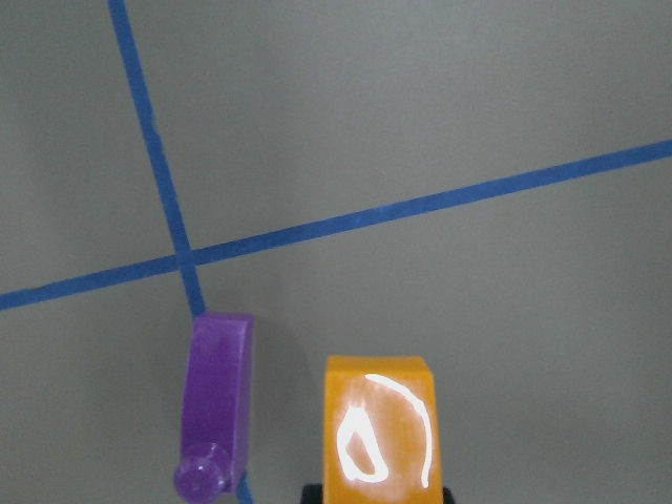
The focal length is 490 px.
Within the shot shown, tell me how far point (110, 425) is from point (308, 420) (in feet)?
0.41

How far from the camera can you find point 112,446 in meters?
0.31

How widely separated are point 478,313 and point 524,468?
0.10m

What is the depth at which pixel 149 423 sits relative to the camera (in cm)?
30.4

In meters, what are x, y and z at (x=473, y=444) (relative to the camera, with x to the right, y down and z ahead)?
(0.083, 0.120, 0.299)

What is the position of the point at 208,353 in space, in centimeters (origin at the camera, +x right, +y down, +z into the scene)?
(-7.2, 5.7, 27.1)

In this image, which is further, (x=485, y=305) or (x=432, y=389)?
(x=485, y=305)

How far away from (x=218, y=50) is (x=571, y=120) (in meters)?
0.21

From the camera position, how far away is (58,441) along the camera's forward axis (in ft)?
1.01

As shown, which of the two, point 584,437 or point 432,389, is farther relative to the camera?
point 584,437

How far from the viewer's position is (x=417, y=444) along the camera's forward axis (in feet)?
0.43

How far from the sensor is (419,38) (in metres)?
0.28

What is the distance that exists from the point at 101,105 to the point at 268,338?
17.4cm

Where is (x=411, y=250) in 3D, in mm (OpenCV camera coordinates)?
(44, 0, 293)

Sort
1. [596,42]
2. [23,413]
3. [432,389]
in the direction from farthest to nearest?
[23,413] > [596,42] > [432,389]

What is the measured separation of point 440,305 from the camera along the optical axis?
294 mm

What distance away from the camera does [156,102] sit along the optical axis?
292 millimetres

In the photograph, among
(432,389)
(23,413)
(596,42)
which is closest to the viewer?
(432,389)

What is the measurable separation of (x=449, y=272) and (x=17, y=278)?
0.876 feet

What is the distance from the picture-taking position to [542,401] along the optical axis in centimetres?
29.6

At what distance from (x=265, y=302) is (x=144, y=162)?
0.369 feet

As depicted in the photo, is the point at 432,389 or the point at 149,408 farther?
the point at 149,408

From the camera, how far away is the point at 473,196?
290mm
